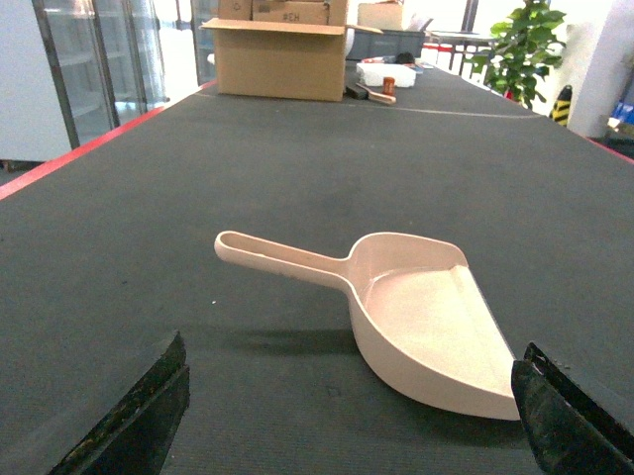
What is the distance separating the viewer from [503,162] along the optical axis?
36.34 inches

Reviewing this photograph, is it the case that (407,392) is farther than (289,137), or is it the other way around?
(289,137)

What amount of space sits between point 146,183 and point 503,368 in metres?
0.700

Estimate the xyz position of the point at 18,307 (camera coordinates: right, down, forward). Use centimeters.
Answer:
(-32.8, 6.4, 42.2)

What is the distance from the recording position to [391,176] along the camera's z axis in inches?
32.84

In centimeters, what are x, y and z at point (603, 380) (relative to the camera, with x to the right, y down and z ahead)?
(24.8, 12.0, 35.6)

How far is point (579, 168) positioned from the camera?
2.928ft

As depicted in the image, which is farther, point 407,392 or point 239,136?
point 239,136

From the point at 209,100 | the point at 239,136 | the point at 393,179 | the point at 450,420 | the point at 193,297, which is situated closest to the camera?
the point at 450,420

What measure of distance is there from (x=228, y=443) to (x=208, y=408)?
0.038 meters

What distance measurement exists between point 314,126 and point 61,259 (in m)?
0.866

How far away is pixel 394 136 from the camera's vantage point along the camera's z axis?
113.2 cm

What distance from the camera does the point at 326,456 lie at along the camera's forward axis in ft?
0.948

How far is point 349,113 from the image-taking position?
4.606 ft

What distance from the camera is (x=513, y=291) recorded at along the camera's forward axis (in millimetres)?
474

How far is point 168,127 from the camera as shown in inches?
44.80

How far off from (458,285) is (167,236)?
40.3 centimetres

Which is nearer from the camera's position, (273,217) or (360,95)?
(273,217)

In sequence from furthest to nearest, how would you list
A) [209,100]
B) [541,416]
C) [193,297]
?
[209,100] → [193,297] → [541,416]

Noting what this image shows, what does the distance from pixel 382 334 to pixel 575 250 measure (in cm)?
39.4

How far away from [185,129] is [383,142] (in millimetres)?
560

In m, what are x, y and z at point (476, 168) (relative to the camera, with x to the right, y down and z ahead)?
(0.333, -0.174, 0.887)

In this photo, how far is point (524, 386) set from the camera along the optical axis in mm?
97
